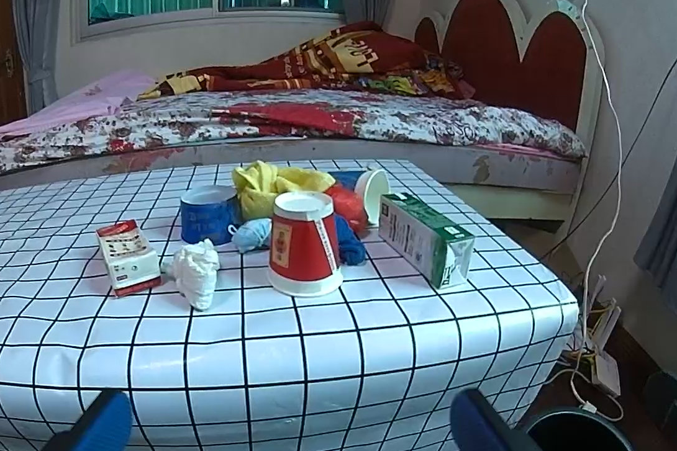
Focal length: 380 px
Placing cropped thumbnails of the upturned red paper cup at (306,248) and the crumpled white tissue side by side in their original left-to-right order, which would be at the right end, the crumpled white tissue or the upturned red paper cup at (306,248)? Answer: the upturned red paper cup
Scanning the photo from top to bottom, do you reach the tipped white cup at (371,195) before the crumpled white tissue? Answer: yes
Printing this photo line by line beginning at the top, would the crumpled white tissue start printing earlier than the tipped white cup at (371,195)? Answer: no
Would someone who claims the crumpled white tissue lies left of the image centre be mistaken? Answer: no
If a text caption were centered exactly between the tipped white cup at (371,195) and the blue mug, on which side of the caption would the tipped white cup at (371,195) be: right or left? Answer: right
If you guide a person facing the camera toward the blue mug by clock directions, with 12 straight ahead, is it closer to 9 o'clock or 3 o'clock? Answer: 3 o'clock
